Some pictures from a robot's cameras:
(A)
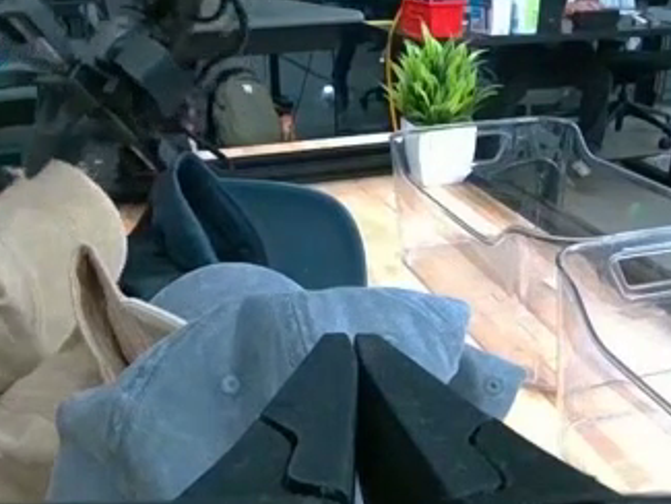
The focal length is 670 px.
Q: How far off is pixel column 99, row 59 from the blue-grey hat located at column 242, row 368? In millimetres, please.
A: 340 millimetres
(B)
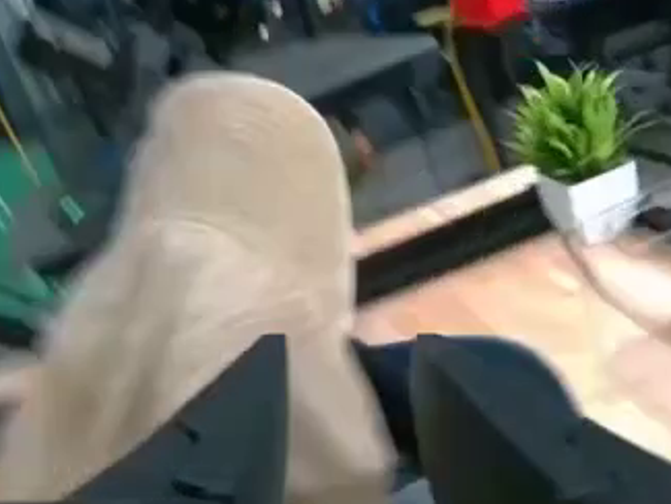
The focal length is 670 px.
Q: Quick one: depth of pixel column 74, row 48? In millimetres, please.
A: 384 millimetres
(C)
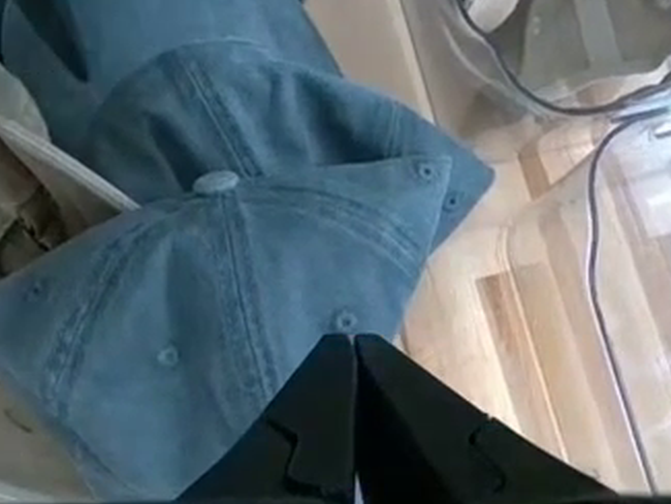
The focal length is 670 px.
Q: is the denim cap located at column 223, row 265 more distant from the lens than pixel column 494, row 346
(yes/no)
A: no
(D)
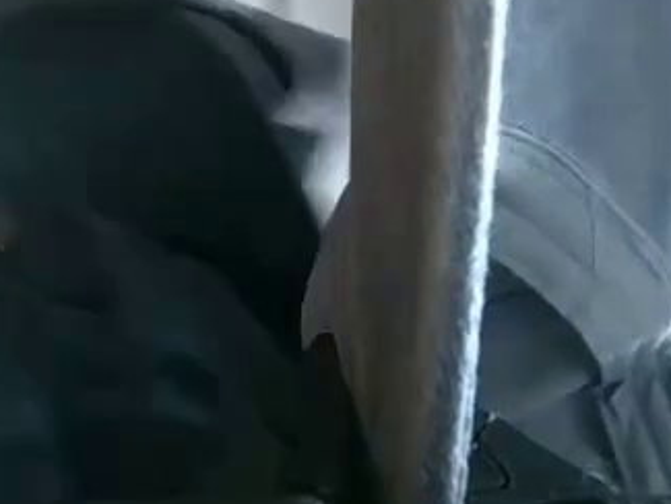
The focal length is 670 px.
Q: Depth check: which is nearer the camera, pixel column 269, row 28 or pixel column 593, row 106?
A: pixel column 593, row 106
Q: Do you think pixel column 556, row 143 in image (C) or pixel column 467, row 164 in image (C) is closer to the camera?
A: pixel column 467, row 164 in image (C)
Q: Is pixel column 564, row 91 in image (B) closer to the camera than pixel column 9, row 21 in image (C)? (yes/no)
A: no
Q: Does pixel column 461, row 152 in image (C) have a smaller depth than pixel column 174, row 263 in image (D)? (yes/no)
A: no
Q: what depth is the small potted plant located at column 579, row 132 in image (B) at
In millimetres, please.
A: 606 millimetres
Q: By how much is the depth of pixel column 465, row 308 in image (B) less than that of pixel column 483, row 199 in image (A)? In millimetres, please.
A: 111 millimetres
